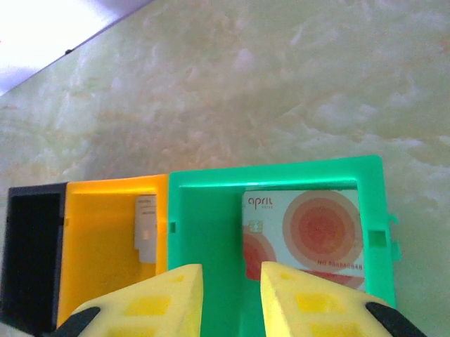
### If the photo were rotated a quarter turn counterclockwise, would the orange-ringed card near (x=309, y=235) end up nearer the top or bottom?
top

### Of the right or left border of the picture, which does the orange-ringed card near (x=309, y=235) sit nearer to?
right

